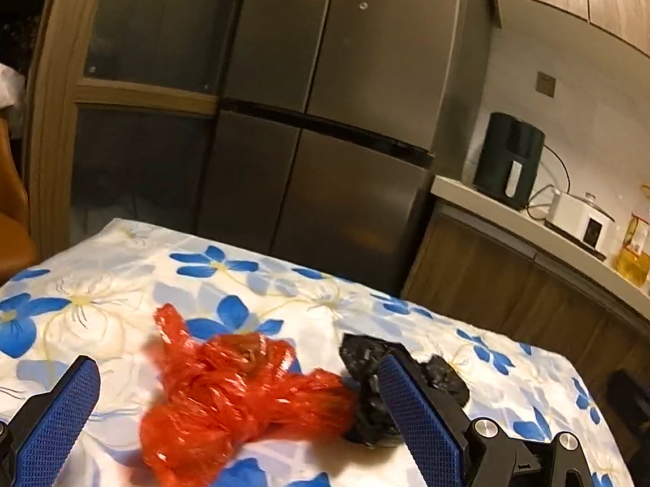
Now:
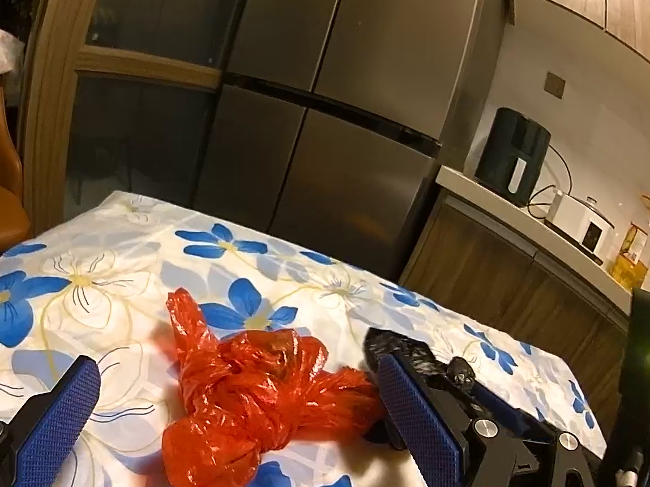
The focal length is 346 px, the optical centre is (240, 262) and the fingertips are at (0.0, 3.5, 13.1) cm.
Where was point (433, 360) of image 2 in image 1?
[411, 360]
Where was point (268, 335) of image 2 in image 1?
[239, 338]
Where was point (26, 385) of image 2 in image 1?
[28, 389]
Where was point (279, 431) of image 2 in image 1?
[249, 422]
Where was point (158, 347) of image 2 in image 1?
[149, 357]
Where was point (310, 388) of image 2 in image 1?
[278, 385]
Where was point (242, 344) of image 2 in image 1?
[215, 345]
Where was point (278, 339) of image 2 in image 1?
[247, 340]
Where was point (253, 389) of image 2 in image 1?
[222, 383]
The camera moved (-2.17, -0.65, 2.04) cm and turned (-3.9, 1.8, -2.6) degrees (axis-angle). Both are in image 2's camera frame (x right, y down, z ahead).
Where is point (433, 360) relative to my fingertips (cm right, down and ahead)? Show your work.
Same point in image 1: (411, 360)
Lens distortion: too large to triangulate
Depth ~ 19.1 cm
Right of the camera ~ 12.5 cm
Down from the camera ~ 6.3 cm
Offset = (right, down, depth) - fingertips = (12.5, 6.3, 19.1) - (0.0, 3.5, 13.1) = (12.5, 2.8, 6.0) cm
Is that point where the fingertips would close? no
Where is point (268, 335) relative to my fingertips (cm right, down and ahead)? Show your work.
Same point in image 1: (239, 338)
Lens distortion: small
With the camera's turn undone = (239, 338) rotated by (3.9, -1.8, 2.6) degrees = (225, 313)
Disparity in x = 225 - 268 = -43 px
Pixels from centre = 225 - 240 = -15 px
Depth = (focal length * move right - pixels from centre * move ahead) / disparity = (346 * (-2.17) - (-15) * 2.04) / (-43) = (-750.82 - (-30.6)) / (-43) = -720.22 / (-43) = 16.7 cm
Right of the camera = (x - centre x) * depth / focal length = (268 - 240) * 16.7 / 346 = 1.4 cm
Down from the camera = (y - centre y) * depth / focal length = (335 - 262) * 16.7 / 346 = 3.5 cm
Offset = (right, down, depth) - fingertips = (1.4, 3.5, 16.7) - (0.0, 3.5, 13.1) = (1.4, 0.0, 3.6) cm
Is that point where the fingertips would close? no
